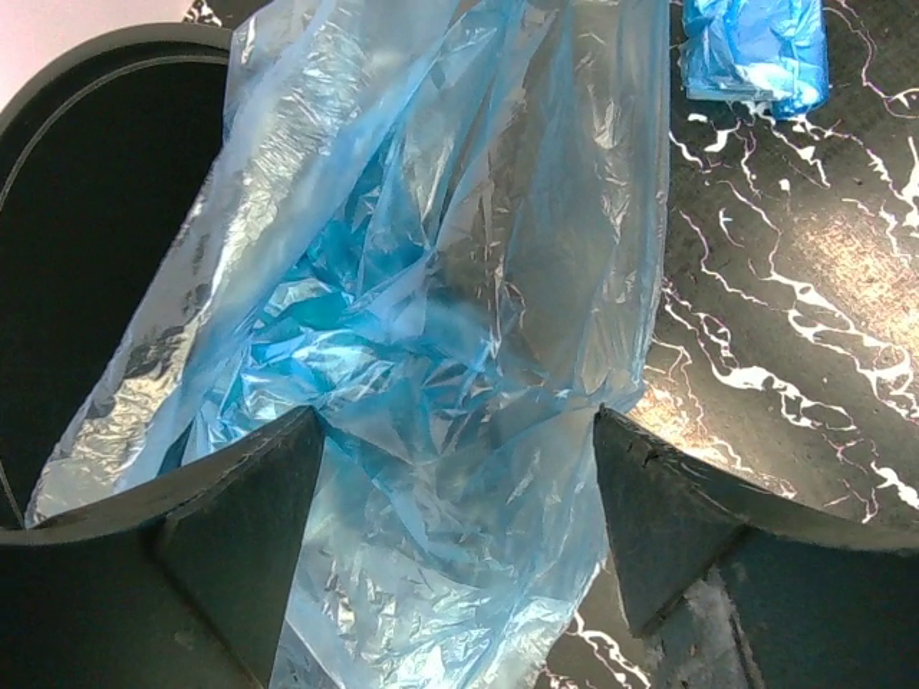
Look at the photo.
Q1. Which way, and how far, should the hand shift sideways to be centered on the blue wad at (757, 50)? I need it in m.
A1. right 0.164 m

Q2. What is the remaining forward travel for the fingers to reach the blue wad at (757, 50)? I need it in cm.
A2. 24.3 cm

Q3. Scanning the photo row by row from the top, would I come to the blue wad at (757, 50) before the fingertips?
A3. yes

